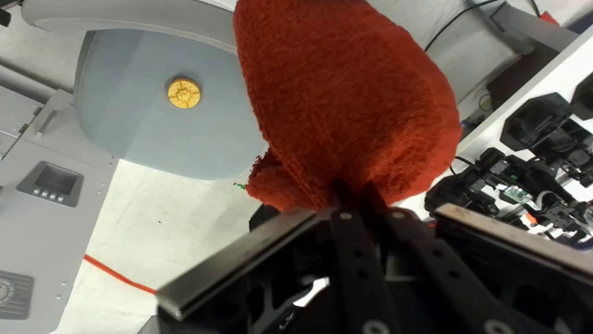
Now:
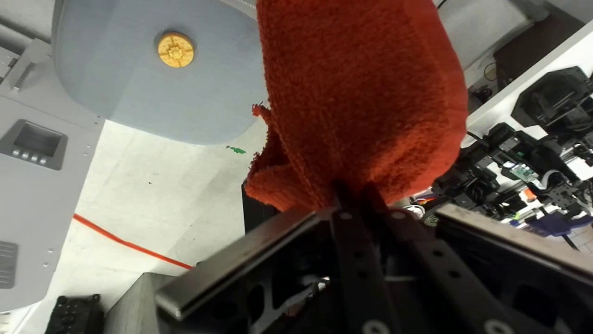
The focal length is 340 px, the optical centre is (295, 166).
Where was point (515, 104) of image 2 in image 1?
[502, 129]
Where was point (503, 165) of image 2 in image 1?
[496, 187]
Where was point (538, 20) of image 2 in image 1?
[524, 53]
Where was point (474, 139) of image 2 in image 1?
[467, 164]
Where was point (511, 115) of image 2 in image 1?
[500, 140]
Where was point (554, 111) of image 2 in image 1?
[537, 133]
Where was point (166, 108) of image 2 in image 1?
[175, 146]
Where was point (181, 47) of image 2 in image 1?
[189, 90]
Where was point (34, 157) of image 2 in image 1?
[52, 196]
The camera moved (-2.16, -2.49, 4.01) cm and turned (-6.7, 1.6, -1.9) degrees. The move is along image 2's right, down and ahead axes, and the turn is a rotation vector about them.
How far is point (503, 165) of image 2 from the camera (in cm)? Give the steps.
Same point in image 1: (496, 187)
Lens distortion: small
Without the rotation = (496, 187) rotated by (6.7, -1.6, 1.9) degrees = (483, 154)
Shift in x = 483 - 503 = -20 px
Pixels from centre = 483 - 295 = 188 px
Depth = (focal length * move right - pixels from centre * move ahead) / shift = (340 * (-2.16) - 188 * 4.01) / (-20) = (-734.4 - 753.88) / (-20) = -1488.28 / (-20) = 74.4 cm
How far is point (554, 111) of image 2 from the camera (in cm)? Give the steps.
Same point in image 1: (537, 133)
Lens distortion: small
Without the rotation = (537, 133) rotated by (6.7, -1.6, 1.9) degrees = (528, 101)
Shift in x = 528 - 554 = -26 px
Pixels from centre = 528 - 295 = 233 px
Depth = (focal length * move right - pixels from centre * move ahead) / shift = (340 * (-2.16) - 233 * 4.01) / (-26) = (-734.4 - 934.33) / (-26) = -1668.73 / (-26) = 64.2 cm
